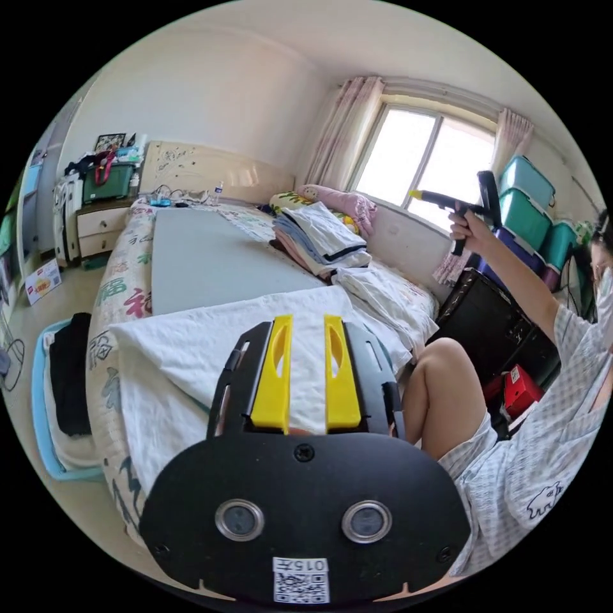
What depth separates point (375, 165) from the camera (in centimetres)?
182.3

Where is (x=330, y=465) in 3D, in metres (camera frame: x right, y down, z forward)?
(0.006, 0.046, 0.042)

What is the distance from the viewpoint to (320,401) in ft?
0.831

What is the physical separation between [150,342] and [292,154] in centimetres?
311.0

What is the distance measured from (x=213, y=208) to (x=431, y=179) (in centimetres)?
239.5

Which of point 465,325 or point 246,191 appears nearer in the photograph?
point 465,325

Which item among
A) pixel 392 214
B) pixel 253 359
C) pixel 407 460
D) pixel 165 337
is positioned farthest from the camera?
pixel 392 214

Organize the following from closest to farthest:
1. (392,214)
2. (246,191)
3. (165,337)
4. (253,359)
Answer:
(253,359), (165,337), (392,214), (246,191)

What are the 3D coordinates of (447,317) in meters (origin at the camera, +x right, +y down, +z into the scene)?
(0.961, 0.040, 1.030)

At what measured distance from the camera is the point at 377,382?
74 millimetres

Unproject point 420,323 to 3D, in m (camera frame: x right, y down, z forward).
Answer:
(0.440, 0.045, 0.629)

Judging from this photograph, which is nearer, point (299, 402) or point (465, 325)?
point (299, 402)

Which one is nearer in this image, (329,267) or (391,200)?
(329,267)

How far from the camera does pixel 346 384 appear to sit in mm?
74

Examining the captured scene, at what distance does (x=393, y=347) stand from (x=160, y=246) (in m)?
0.871

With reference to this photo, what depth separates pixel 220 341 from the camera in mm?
276

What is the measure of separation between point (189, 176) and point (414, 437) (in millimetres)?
2680

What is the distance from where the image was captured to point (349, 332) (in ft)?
0.335

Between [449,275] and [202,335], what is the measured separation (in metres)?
1.799

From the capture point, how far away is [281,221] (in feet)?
2.731

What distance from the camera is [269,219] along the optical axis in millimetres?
1595

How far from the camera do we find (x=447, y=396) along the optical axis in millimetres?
315

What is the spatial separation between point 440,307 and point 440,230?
2.638ft
